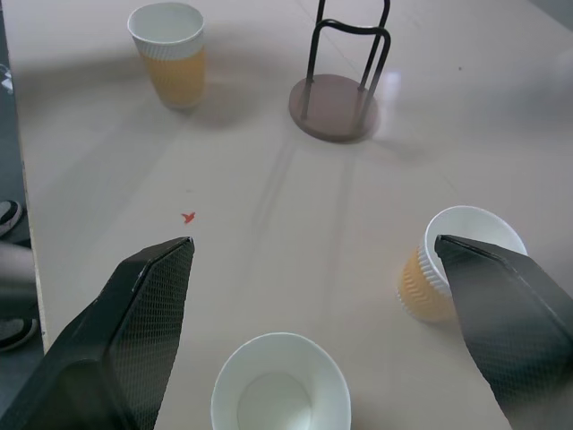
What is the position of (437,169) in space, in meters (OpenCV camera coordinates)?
(0.167, -0.051, 0.380)

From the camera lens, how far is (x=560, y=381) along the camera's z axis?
62 millimetres

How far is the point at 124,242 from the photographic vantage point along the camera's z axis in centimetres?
30.4

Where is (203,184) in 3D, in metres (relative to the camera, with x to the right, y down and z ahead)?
(-0.076, -0.030, 0.342)

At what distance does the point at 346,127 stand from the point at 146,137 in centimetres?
21.6

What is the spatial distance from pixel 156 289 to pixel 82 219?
0.281 metres

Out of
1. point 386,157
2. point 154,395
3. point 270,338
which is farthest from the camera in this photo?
point 386,157

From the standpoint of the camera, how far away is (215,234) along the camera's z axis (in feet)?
1.038

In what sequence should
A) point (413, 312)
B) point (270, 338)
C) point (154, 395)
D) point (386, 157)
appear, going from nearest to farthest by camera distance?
point (154, 395), point (270, 338), point (413, 312), point (386, 157)

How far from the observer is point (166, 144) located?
36.4 centimetres

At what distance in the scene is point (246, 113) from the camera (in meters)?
0.398

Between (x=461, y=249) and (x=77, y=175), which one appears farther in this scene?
(x=77, y=175)

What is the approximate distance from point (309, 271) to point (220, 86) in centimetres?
24.9

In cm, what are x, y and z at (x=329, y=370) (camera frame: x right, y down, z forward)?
(2.9, 9.5, 21.8)

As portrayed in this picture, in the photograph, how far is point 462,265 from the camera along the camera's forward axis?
8.9 centimetres

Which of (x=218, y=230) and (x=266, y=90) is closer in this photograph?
(x=218, y=230)

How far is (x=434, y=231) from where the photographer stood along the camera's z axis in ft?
0.812

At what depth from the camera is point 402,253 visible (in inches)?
12.84

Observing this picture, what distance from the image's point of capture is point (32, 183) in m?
0.327

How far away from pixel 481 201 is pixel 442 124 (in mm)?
109

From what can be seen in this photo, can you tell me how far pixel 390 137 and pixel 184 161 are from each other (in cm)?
22.7

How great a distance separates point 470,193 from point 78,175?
1.290 ft
